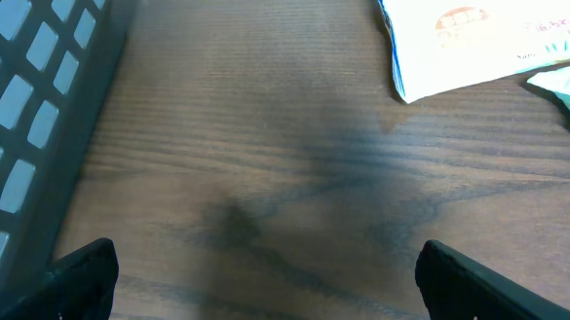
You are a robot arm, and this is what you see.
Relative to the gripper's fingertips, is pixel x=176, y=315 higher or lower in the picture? lower
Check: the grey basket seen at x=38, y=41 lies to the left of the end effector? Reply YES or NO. YES
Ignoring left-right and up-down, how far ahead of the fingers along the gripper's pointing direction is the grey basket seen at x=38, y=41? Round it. 10 centimeters
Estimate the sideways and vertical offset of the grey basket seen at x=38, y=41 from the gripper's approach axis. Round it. left 12 centimeters, then up 5 centimeters
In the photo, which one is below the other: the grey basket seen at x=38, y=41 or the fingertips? the fingertips
